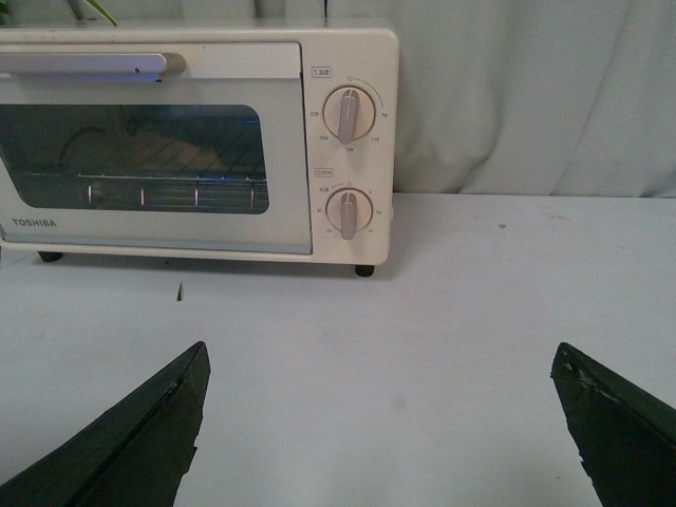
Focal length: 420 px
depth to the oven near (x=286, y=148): 30.9 centimeters
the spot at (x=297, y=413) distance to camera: 26.5 centimeters
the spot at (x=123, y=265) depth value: 40.0 centimeters
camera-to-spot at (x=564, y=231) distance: 47.3 centimeters
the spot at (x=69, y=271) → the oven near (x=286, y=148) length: 24.9 centimeters
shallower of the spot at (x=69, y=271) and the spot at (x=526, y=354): the spot at (x=526, y=354)
